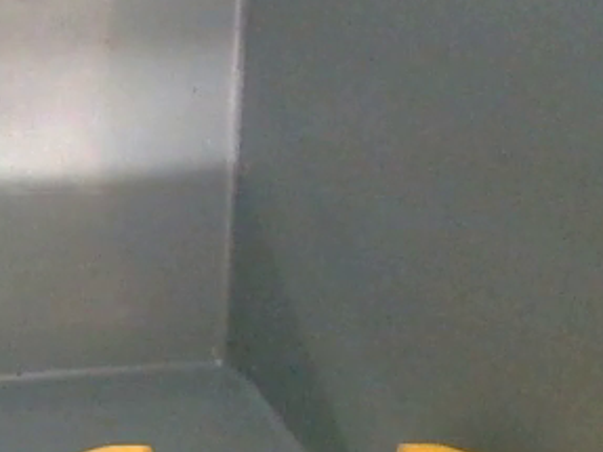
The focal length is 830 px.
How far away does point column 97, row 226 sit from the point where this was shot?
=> 16.0 centimetres
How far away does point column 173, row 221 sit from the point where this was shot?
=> 16.5 centimetres
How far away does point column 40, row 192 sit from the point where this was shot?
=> 15.5 centimetres
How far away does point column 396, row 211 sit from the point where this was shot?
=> 11.5 centimetres
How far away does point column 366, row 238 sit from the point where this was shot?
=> 12.2 centimetres
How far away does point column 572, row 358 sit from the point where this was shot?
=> 8.7 centimetres
